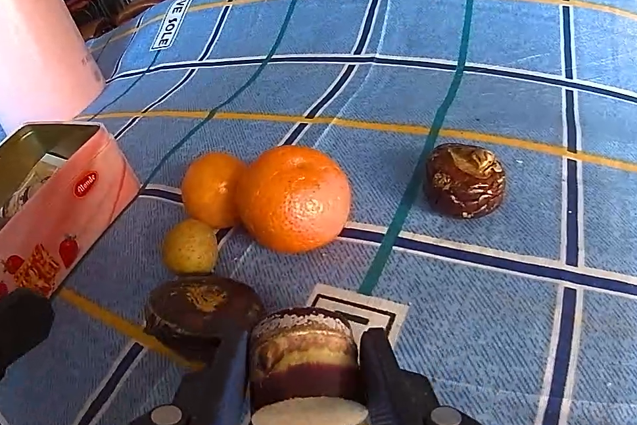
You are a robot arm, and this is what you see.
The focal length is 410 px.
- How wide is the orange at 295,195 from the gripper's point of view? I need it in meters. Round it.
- Around 0.05 m.
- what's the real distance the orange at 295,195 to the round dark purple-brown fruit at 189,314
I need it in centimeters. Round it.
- Around 6 cm.
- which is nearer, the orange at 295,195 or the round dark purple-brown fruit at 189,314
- The round dark purple-brown fruit.
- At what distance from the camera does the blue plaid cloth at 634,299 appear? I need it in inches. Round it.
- Around 4 in.
